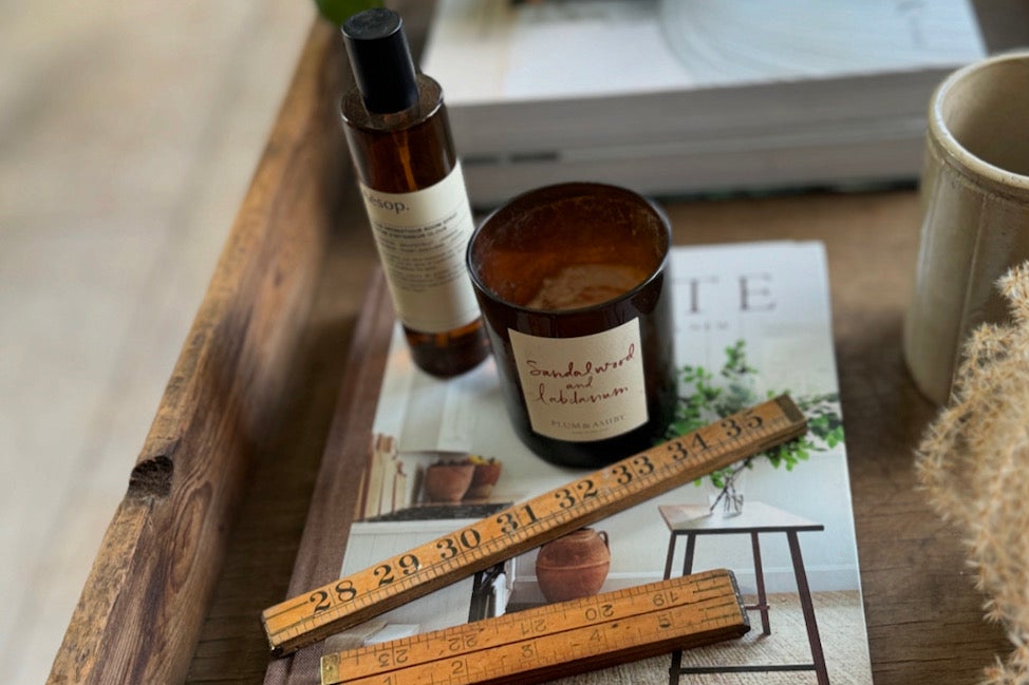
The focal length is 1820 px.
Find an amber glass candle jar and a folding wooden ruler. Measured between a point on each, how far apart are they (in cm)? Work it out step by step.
Amber glass candle jar: at (580, 320), depth ≈ 68.1 cm
Folding wooden ruler: at (528, 522), depth ≈ 71.6 cm
Gap across the image ≈ 8.1 cm
Depth gap = 71.6 − 68.1 = 3.5 cm
Distance = √(gap across the image² + depth gap²) = √(8.1² + 3.5²) = 8.8 cm
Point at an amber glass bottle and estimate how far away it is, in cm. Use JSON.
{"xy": [411, 195], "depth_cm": 72.2}
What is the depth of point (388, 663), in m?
0.674
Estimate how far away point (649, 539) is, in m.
0.715
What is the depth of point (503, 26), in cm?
91.2
